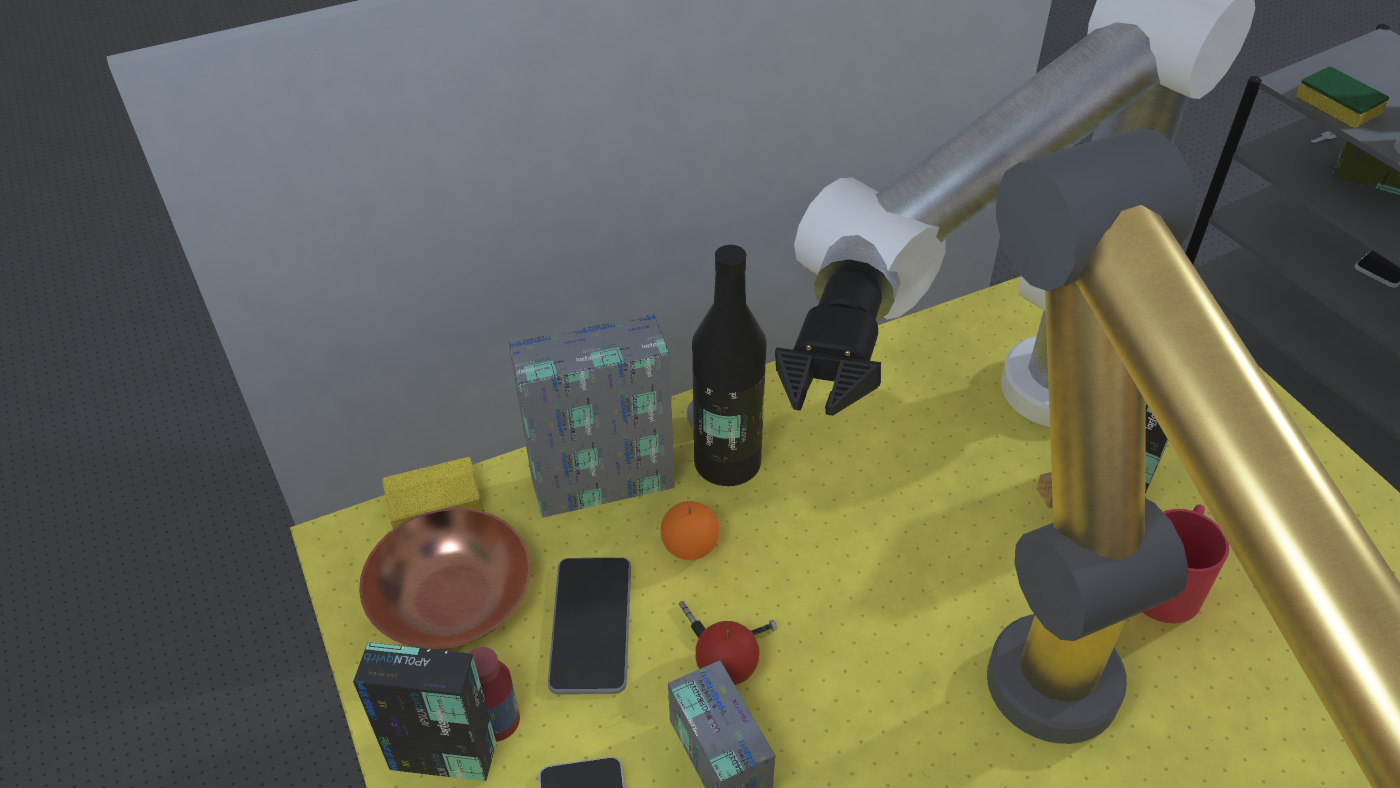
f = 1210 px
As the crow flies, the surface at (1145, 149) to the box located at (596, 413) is 0.59 m.
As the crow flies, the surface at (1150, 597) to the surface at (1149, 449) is 0.28 m.
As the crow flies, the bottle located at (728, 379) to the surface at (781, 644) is 0.27 m.
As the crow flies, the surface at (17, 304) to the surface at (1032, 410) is 2.14 m.
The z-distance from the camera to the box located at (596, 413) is 1.23 m.
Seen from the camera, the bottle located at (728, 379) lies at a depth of 1.22 m.
